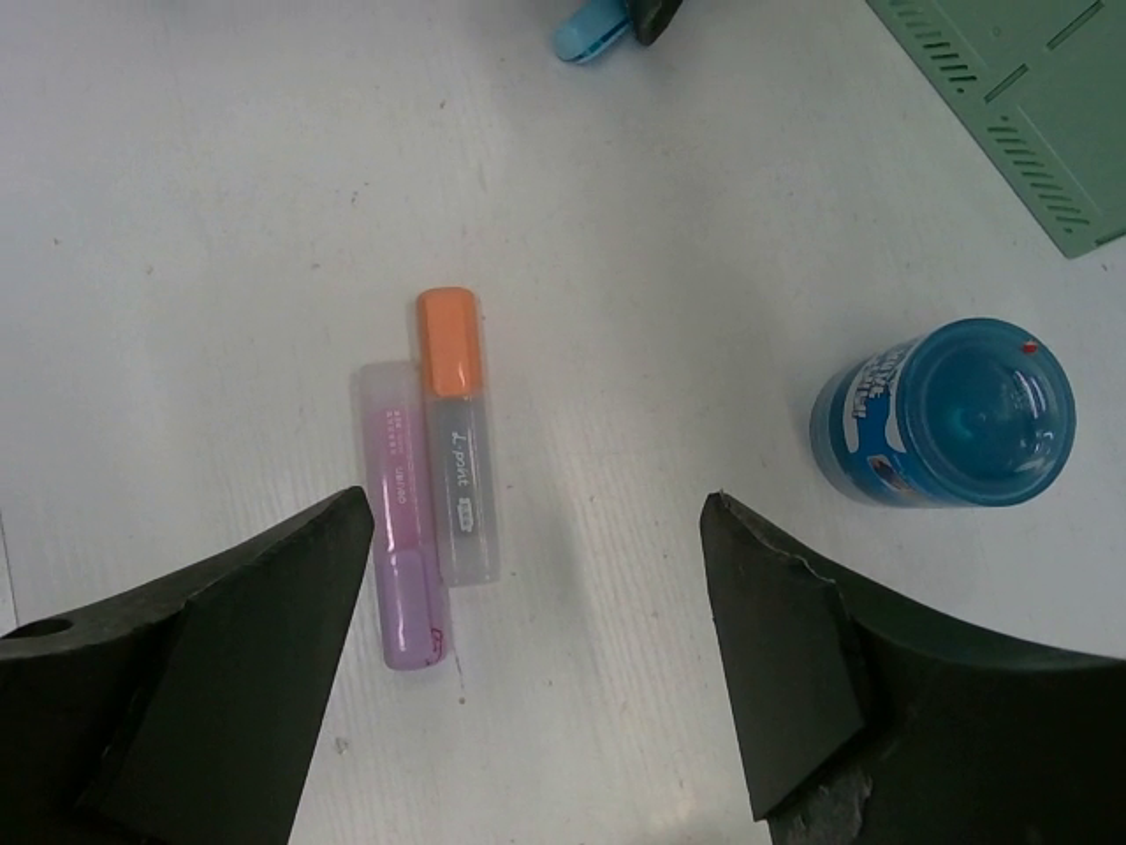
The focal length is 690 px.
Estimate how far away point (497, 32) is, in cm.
30.3
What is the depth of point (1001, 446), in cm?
22.8
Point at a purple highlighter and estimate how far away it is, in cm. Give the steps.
Pixel: (405, 553)
Edges: (387, 365), (419, 668)
Size in pixels = √((419 - 387)² + (668 - 365)²) = 305 px
Real size ≈ 11.5 cm
Depth = focal length · real size / size in pixels = 690 · 11.5 / 305 = 26.0 cm
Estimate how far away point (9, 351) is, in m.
0.268
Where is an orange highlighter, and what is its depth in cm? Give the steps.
Pixel: (460, 453)
Edges: (445, 289), (470, 584)
Size in pixels = √((470 - 445)² + (584 - 289)²) = 296 px
Real size ≈ 11.5 cm
Depth = focal length · real size / size in pixels = 690 · 11.5 / 296 = 26.8 cm
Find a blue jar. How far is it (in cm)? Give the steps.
Pixel: (959, 414)
Edges: (943, 326), (943, 504)
Size in pixels = 504 - 326 = 178 px
Real size ≈ 6.0 cm
Depth = focal length · real size / size in pixels = 690 · 6.0 / 178 = 23.3 cm
